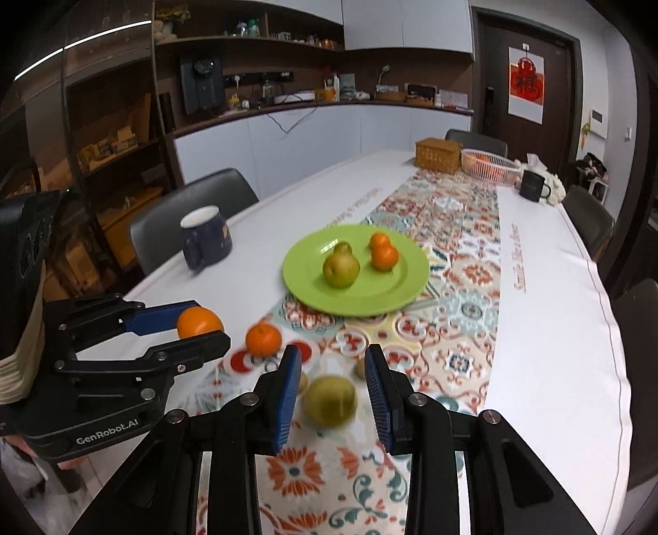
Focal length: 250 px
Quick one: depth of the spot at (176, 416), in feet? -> 0.2
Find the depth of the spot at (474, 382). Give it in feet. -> 0.8
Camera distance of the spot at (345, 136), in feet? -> 5.5
